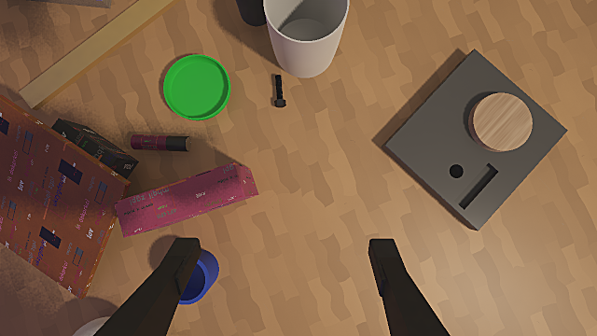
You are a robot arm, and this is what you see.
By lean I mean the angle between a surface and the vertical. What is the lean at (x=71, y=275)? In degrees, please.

67°

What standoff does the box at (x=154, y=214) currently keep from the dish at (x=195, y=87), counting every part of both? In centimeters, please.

5.6cm

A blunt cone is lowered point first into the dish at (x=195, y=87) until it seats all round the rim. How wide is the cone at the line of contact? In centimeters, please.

5.9cm

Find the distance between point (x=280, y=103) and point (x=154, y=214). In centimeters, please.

14.1cm

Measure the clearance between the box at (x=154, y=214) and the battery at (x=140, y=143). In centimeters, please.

3.3cm

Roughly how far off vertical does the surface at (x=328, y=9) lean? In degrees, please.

2°

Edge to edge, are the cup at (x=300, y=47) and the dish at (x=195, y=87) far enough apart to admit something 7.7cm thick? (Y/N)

N

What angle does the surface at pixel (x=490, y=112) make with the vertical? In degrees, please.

90°

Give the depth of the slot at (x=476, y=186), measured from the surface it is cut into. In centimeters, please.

0.6cm

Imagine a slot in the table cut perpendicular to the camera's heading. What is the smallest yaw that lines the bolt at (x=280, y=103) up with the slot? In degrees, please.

86°

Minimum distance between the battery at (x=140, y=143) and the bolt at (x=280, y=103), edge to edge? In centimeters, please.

8.4cm

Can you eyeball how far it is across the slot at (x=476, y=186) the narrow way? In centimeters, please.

1.2cm

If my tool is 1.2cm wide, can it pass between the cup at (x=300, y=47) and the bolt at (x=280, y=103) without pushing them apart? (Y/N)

N

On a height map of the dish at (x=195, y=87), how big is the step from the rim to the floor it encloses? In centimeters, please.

0.9cm

